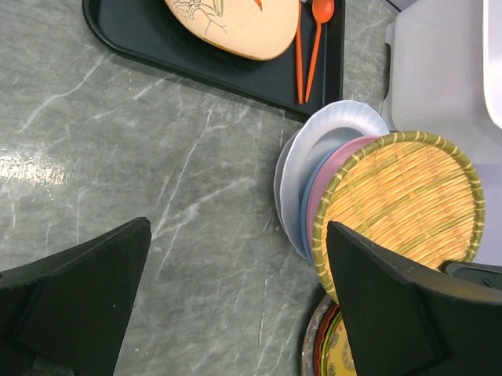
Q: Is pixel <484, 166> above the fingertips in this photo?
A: Yes
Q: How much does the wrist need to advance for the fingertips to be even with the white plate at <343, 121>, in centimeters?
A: 22.0cm
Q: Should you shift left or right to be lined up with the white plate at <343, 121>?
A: Right
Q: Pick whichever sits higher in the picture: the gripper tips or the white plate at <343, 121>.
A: The white plate at <343, 121>
